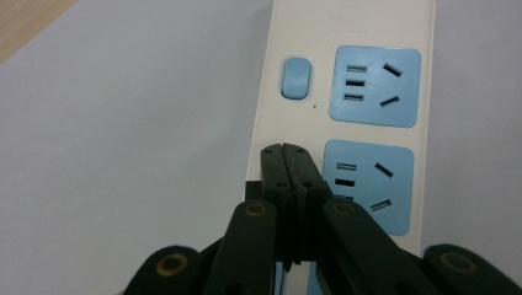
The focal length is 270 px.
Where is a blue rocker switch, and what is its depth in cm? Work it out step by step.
Position in the image: (296, 78)
Endpoints: (294, 99), (298, 57)
Size in pixels = √((298 − 294)² + (99 − 57)²) = 42 px
Physical size ≈ 1.9 cm
Distance = focal length × physical size / size in pixels = 270 × 1.9 / 42 = 12.2 cm
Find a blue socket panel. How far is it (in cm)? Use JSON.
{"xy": [369, 184], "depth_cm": 10.5}
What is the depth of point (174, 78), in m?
0.16
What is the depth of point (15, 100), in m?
0.18
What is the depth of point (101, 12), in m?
0.18
